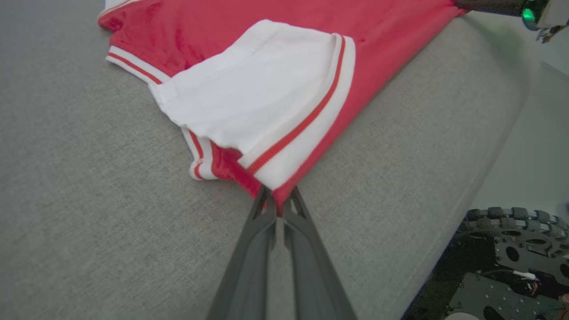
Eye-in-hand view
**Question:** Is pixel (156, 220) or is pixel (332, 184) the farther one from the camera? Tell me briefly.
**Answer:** That would be pixel (332, 184).

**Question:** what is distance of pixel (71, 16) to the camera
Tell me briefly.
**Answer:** Looks like 21.7 centimeters.

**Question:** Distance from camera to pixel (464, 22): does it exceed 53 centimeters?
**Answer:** No.

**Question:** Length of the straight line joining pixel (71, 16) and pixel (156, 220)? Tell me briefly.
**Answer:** That's roughly 26.7 centimeters.

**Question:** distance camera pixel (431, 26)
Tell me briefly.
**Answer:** Looks like 23.8 centimeters.

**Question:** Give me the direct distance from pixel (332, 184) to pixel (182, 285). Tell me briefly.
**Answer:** roughly 10.8 centimeters

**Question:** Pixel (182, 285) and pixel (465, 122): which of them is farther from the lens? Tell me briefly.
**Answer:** Pixel (465, 122) lies farther out.

